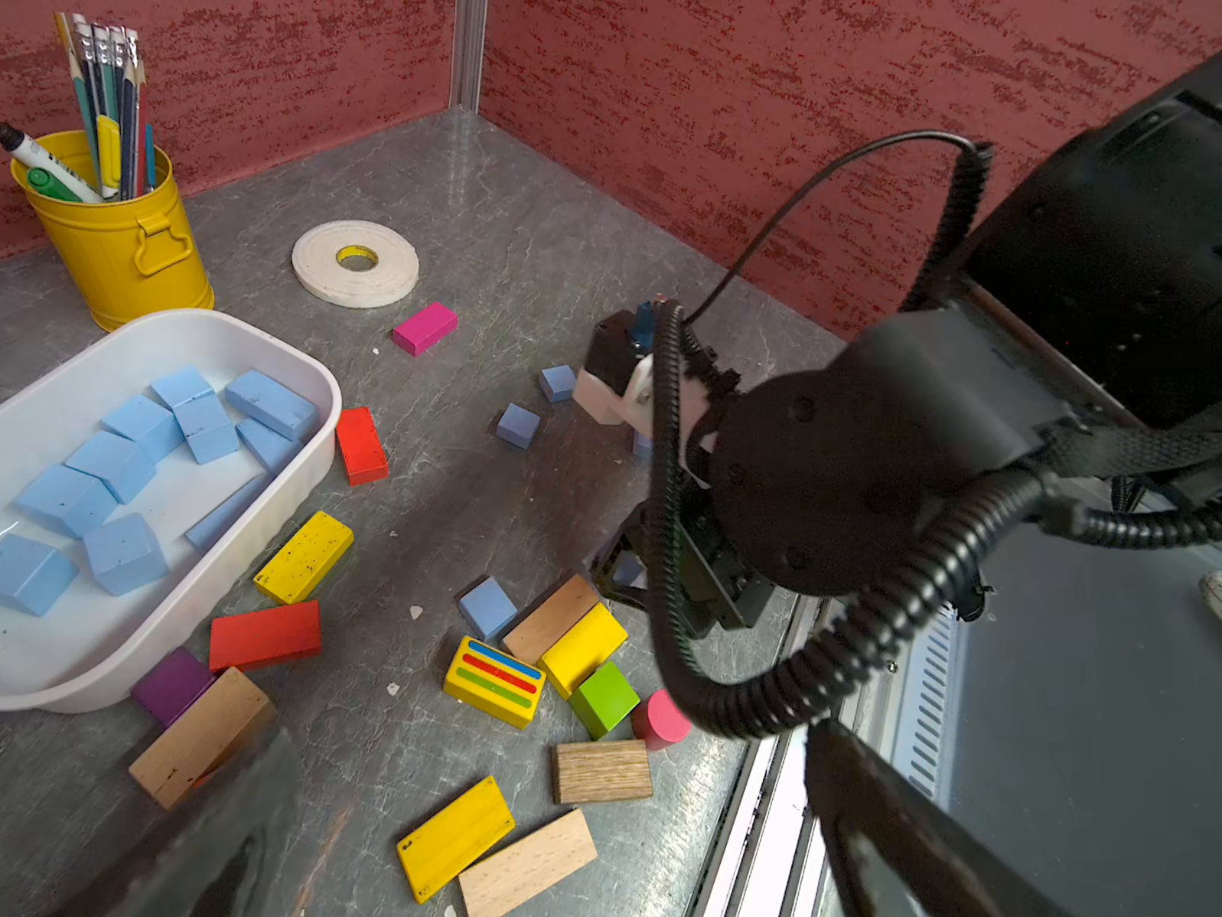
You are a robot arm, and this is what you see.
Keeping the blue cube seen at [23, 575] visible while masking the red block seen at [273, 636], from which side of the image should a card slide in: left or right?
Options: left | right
right
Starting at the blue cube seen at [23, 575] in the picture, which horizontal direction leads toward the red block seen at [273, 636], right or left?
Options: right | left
right
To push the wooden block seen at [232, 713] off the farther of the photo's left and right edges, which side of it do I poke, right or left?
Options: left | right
left
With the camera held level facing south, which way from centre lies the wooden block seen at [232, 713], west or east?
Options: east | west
east
